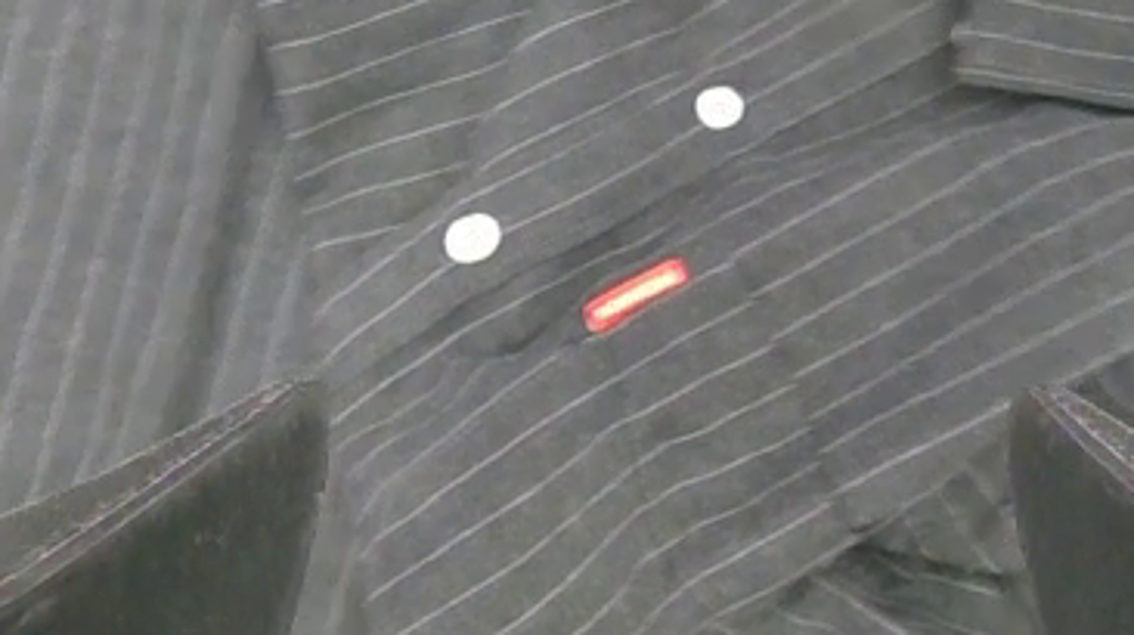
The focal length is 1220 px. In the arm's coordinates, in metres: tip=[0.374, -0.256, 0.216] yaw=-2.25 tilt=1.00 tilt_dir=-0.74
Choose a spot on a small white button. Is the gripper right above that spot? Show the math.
Small white button: at (475, 236)
Where the gripper would land: (633, 413)
Offset right in the picture: about -0.040 m
Offset up in the picture: about 0.043 m
Picture right, in the arm's axes = (cos(yaw), sin(yaw)) = (cos(-2.25), sin(-2.25)) = (-0.628, -0.778)
Picture up, in the arm's axes = (-sin(yaw), cos(yaw)) = (0.778, -0.628)
Move = offset right * picture right + offset up * picture up = -0.040 * (-0.628, -0.778) + 0.043 * (0.778, -0.628) = (0.059, 0.004) m
Target = tip + move = (0.374, -0.256) + (0.059, 0.004) = (0.433, -0.252) m
Distance to move = sqrt(0.059^2 + 0.004^2) = 0.059 m
Lined up (within 0.02 m)? 0.059 >= 0.02, so no
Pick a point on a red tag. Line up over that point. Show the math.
Red tag: at (627, 298)
Where the gripper would land: (633, 413)
Offset right in the picture: about -0.002 m
Offset up in the picture: about 0.027 m
Picture right, in the arm's axes = (cos(yaw), sin(yaw)) = (cos(-2.25), sin(-2.25)) = (-0.628, -0.778)
Picture up, in the arm's axes = (-sin(yaw), cos(yaw)) = (0.778, -0.628)
Move = offset right * picture right + offset up * picture up = -0.002 * (-0.628, -0.778) + 0.027 * (0.778, -0.628) = (0.022, -0.015) m
Target = tip + move = (0.374, -0.256) + (0.022, -0.015) = (0.396, -0.271) m
Distance to move = sqrt(0.022^2 + (-0.015)^2) = 0.027 m
Lined up before the move (within 0.02 m)? 0.027 >= 0.02, so no
